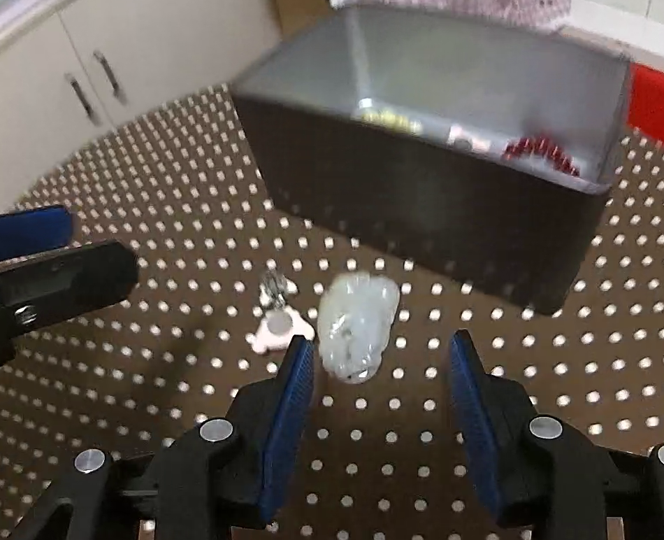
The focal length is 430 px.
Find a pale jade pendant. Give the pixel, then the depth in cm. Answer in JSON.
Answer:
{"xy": [360, 322], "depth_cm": 15.7}

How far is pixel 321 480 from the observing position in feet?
0.442

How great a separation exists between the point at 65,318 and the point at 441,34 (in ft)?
0.630

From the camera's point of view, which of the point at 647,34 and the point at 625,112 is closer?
the point at 625,112

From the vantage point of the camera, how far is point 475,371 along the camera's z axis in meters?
0.097

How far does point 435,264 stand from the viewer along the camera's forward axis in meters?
0.168

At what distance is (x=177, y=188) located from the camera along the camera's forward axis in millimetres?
235

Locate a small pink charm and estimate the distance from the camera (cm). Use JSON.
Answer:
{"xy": [276, 329], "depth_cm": 16.4}

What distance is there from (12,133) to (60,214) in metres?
0.663

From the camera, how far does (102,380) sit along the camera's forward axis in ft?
0.563

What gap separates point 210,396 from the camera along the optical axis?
0.524 feet

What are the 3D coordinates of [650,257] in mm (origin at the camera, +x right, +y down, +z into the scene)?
(140, -4, 154)

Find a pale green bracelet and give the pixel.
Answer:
(391, 121)

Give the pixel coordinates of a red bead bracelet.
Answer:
(542, 151)

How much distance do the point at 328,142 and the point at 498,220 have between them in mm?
64

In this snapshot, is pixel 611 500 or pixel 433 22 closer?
pixel 611 500

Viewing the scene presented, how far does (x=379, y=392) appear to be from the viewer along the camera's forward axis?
0.149m

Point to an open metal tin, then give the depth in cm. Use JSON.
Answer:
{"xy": [419, 214], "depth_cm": 14.9}

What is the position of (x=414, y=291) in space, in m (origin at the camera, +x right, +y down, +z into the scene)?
(0.033, 0.009, 0.170)

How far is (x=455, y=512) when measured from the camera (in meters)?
0.120

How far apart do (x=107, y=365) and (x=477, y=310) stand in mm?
162
